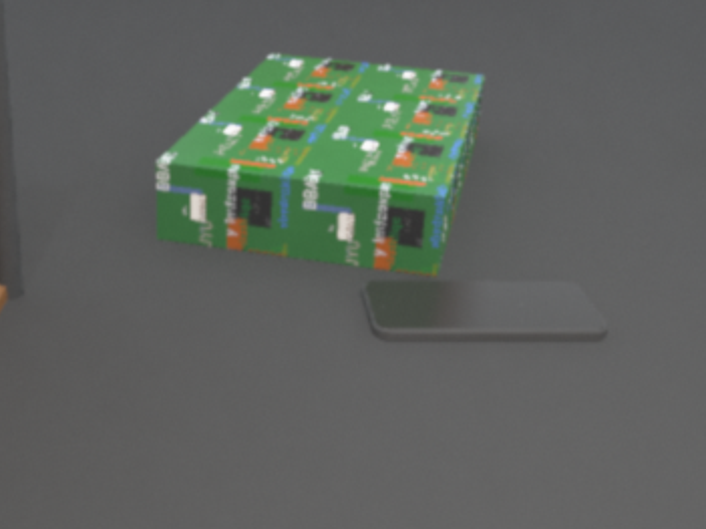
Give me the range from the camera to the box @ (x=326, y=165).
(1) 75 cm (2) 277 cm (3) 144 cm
1

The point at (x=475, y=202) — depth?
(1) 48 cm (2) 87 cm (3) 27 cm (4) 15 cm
2

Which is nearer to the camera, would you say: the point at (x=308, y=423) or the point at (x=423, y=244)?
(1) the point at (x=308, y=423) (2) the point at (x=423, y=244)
1

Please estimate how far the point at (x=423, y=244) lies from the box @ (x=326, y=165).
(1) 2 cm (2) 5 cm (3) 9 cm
3

